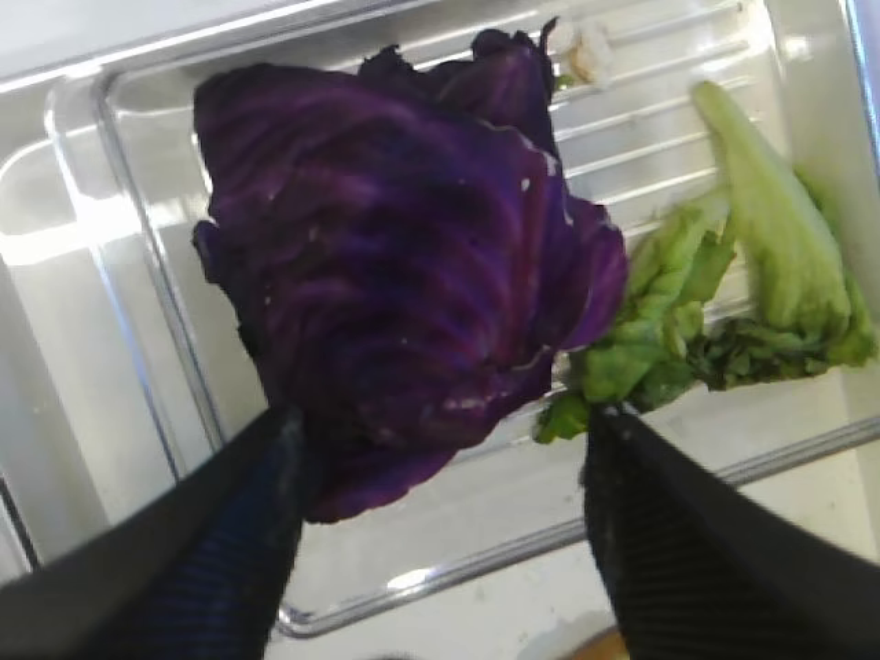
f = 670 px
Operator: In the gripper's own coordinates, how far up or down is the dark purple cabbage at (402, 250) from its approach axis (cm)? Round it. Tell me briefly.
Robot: You'd move 2 cm up.
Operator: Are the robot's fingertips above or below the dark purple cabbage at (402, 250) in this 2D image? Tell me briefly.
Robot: In the 2D image, the robot's fingertips are below the dark purple cabbage at (402, 250).
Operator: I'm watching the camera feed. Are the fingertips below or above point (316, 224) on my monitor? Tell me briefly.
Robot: In the camera image, the fingertips are below point (316, 224).
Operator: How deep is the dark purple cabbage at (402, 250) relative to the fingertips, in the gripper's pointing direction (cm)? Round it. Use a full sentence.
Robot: Measured along the approach axis, the fingertips are short of the dark purple cabbage at (402, 250) by 5 cm.
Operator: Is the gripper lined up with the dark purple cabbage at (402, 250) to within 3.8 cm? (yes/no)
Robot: yes
